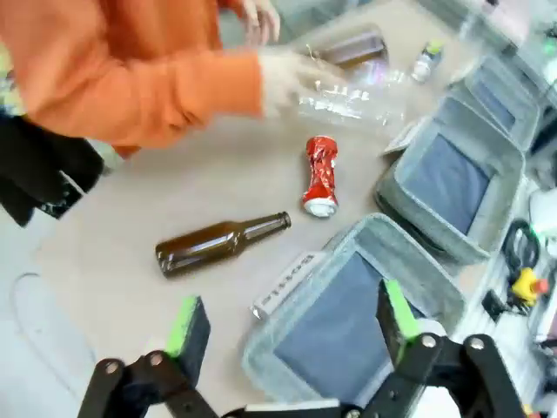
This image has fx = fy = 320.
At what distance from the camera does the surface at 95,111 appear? The surface at 95,111 sits about 32.2 cm away.
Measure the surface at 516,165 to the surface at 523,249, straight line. My estimate is 35.1 cm.
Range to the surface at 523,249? The surface at 523,249 sits about 70.9 cm away.
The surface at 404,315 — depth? 11.0 cm.
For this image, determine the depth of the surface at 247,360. Roughly 34.6 cm.
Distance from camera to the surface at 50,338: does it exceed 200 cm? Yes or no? No.
